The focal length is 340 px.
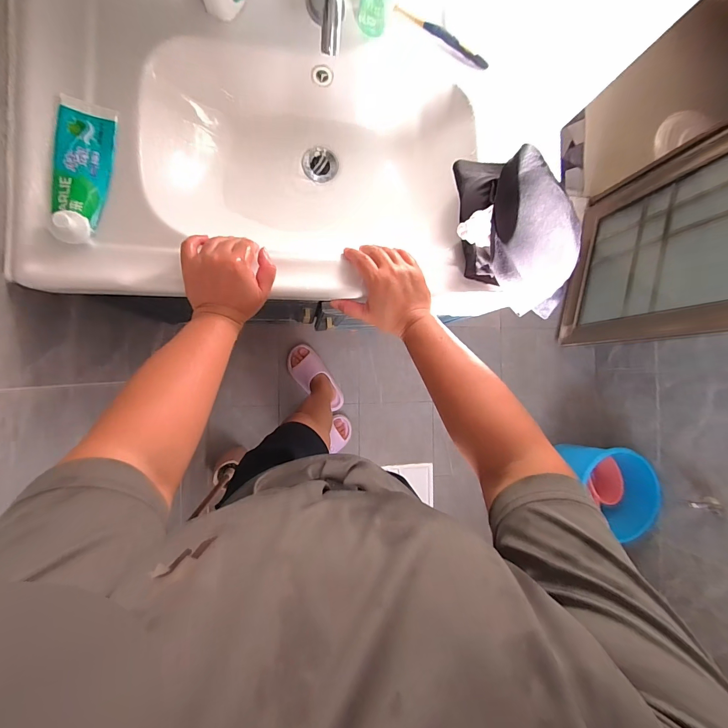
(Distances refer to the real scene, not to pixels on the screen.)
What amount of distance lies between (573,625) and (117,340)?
701mm

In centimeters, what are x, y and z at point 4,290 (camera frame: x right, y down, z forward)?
(-39.7, -8.1, 37.9)

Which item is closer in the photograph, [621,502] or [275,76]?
[275,76]

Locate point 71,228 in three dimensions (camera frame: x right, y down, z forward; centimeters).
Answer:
(-32.8, -15.2, 38.5)

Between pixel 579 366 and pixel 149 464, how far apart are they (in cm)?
170.1

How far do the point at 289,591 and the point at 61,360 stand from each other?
0.490 metres

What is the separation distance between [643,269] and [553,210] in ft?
3.309

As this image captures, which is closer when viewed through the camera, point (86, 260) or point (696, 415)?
point (86, 260)

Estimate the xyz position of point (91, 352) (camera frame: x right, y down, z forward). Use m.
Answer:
(-0.424, -0.018, 0.534)

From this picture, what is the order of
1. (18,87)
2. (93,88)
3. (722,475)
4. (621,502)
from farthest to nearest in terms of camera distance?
1. (621,502)
2. (722,475)
3. (93,88)
4. (18,87)

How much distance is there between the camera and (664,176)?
1.270 metres

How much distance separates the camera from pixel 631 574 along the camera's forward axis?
8.97 inches

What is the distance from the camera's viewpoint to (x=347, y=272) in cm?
47.5

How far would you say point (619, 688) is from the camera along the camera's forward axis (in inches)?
6.46

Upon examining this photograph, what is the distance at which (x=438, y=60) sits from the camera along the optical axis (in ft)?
1.740

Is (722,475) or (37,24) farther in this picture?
(722,475)

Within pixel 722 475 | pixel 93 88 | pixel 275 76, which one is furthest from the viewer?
pixel 722 475

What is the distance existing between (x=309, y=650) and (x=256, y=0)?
0.708 metres

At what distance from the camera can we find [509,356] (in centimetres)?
138.9

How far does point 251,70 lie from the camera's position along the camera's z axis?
491 millimetres

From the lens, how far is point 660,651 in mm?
183

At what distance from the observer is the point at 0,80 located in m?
0.371

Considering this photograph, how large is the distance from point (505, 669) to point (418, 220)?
59.0cm
